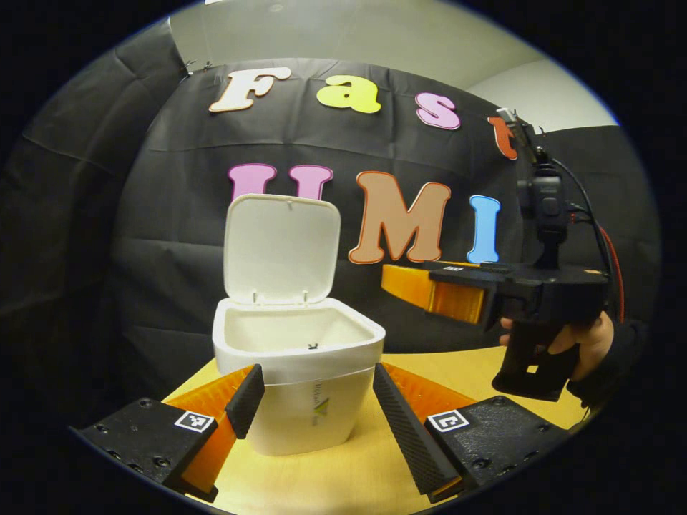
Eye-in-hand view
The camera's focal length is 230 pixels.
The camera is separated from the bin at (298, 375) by 18.4 centimeters.
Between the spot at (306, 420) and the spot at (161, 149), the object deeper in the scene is the spot at (161, 149).
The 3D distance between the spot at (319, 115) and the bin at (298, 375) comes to 76.6 centimeters.
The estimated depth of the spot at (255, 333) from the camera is 33.9 centimeters.
